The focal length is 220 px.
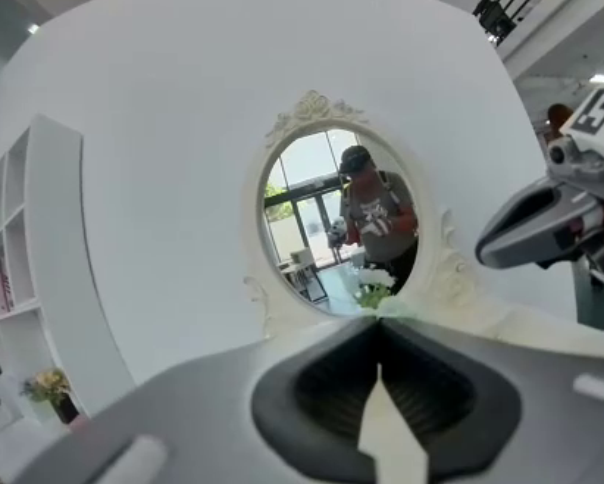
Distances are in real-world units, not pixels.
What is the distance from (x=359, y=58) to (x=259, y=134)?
429 mm

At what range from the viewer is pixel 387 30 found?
56.3cm

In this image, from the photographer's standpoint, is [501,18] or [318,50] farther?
[501,18]

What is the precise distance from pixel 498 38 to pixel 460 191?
12.095 ft

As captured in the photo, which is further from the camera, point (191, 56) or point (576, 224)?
point (191, 56)

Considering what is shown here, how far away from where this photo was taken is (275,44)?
60.4 cm

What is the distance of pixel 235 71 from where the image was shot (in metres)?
0.621

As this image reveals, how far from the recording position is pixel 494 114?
539mm

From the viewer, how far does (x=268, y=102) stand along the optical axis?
61.0cm

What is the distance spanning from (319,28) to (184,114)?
0.555m

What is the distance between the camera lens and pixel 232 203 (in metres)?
0.637

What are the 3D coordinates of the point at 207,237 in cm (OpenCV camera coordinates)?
(-27.3, -0.8, 66.0)

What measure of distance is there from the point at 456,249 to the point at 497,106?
2.058 feet

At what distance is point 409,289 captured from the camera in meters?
0.632

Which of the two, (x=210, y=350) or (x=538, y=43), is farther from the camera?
(x=538, y=43)

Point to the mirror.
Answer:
[334, 215]

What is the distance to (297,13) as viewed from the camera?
595 mm

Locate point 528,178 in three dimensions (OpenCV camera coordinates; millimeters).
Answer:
(851, -219, 537)
